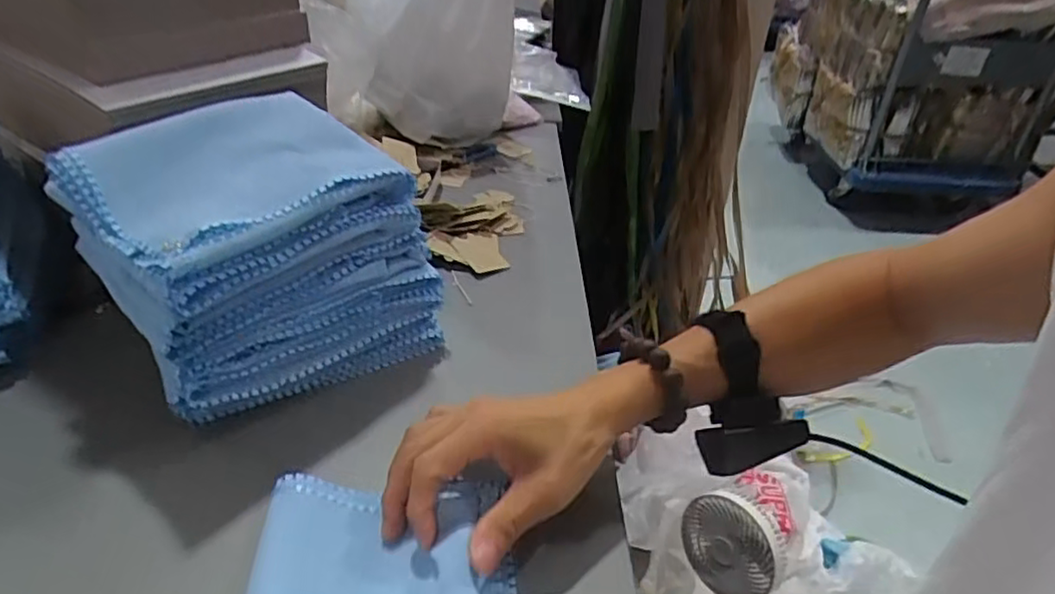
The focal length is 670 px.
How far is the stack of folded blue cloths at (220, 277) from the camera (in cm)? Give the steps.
Edges: (99, 279), (415, 184)
Real span ~ 24.1 cm
Span in pixels = sqrt((415 - 99)**2 + (279 - 184)**2) = 330 px
Distance = focal length * real span / span in pixels = 670 * 24.1 / 330 = 48.9 cm
